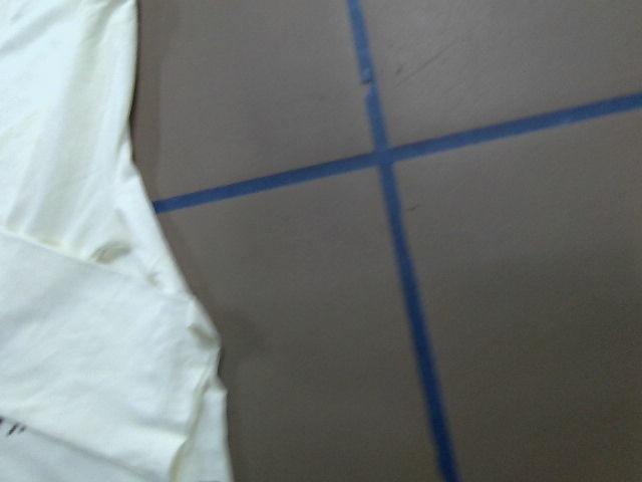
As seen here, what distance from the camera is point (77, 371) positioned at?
1.044 ft

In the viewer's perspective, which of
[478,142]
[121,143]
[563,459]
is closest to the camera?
[563,459]

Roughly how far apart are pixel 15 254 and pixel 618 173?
0.410 meters

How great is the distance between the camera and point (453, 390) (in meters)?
0.265

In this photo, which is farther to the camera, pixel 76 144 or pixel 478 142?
pixel 76 144

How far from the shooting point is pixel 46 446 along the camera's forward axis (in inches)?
12.34

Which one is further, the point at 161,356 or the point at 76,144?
the point at 76,144

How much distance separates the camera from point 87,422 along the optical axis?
1.013 feet

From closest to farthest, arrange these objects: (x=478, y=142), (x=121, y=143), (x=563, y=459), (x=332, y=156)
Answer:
(x=563, y=459), (x=478, y=142), (x=332, y=156), (x=121, y=143)

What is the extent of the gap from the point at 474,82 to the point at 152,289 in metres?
0.252

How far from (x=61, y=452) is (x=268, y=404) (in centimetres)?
14.9

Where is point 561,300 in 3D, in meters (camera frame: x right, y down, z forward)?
(0.135, 0.035, 0.262)

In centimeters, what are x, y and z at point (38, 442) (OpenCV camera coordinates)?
(-19.4, 13.9, 31.6)

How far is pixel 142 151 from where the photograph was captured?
0.347 metres

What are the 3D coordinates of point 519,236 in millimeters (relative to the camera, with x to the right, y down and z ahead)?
(116, -2, 274)

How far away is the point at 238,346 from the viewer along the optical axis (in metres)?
0.299

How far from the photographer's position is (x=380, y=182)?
0.980 ft

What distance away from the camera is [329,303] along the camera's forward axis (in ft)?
0.956

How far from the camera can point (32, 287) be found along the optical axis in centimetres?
33.7

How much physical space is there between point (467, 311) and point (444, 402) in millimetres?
53

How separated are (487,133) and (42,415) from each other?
1.148 ft

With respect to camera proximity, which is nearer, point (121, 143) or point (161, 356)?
point (161, 356)

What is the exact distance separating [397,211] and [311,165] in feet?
0.218
